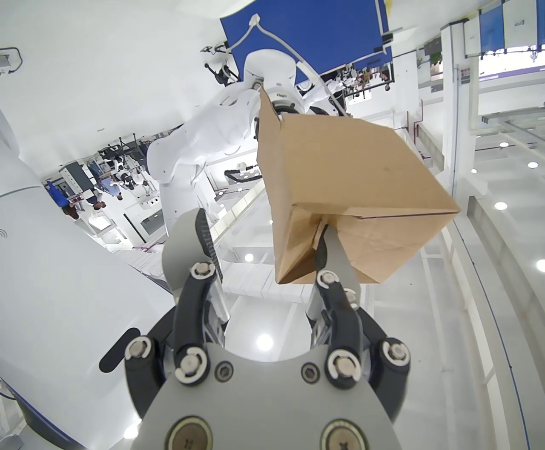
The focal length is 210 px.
depth check: the carton near (x=341, y=171) beyond the surface at (x=429, y=402)? Write 1 for yes and 0 for no. 0
So how far away from us is the surface at (x=377, y=173) in this picture? Answer in a sentence. Looking through the camera, the surface at (x=377, y=173) is about 0.3 ft away.
How far would I have to move to get from the surface at (x=363, y=38) to the surface at (x=377, y=173) in a straight line? Answer in a sentence. Measured in 3D, the distance from the surface at (x=363, y=38) to the surface at (x=377, y=173) is 3.1 ft.
Please report the distance between the lens and the surface at (x=215, y=70). Answer in a sentence. The camera sees the surface at (x=215, y=70) at a depth of 10.2 ft.
In three-dimensional space, how far apart are the surface at (x=331, y=297) and the carton near (x=341, y=171)? Answer in a sentence. As the crow flies, the surface at (x=331, y=297) to the carton near (x=341, y=171) is 0.2 ft.
Let me know the depth of the surface at (x=363, y=38). Answer in a sentence. The surface at (x=363, y=38) appears at a camera distance of 2.3 ft.
depth from camera for the surface at (x=388, y=61)
Answer in a sentence. In camera coordinates, the surface at (x=388, y=61) has a depth of 6.9 ft.
Please report the distance between the lens and the surface at (x=428, y=324). Answer in a sentence. From where the picture was taken, the surface at (x=428, y=324) is about 15.0 ft away.
